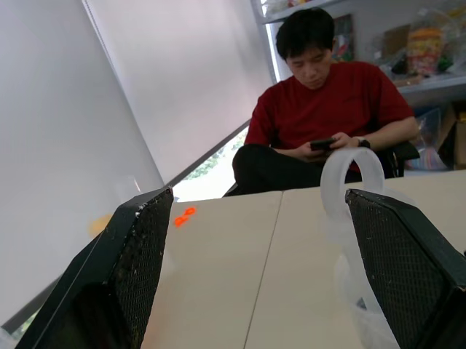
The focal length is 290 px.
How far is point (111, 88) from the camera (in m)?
0.869
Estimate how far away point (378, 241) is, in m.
0.082
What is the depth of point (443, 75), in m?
1.294
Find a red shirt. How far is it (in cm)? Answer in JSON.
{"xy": [358, 101], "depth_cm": 101.8}
